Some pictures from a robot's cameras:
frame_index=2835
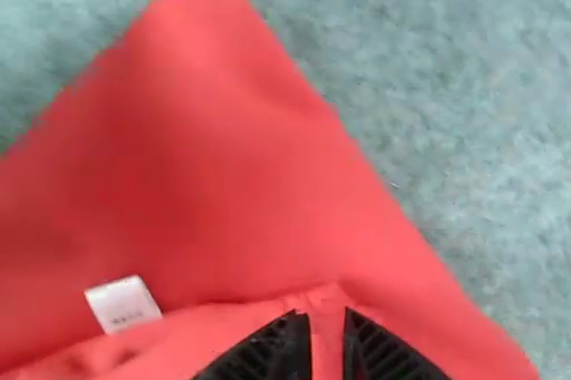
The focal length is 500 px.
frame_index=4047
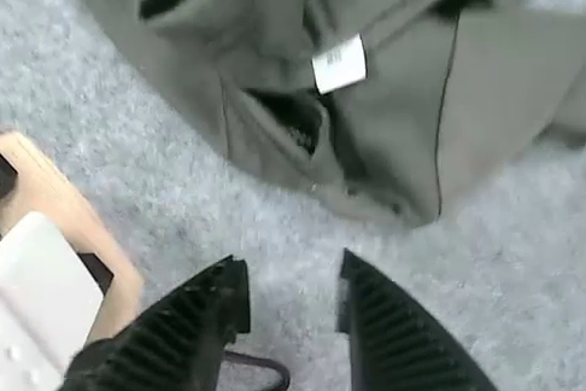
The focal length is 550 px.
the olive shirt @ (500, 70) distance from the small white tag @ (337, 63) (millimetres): 57
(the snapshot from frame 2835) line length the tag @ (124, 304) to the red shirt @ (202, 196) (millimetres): 43
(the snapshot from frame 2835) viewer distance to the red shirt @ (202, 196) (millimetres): 148
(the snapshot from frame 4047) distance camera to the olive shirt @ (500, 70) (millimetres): 191
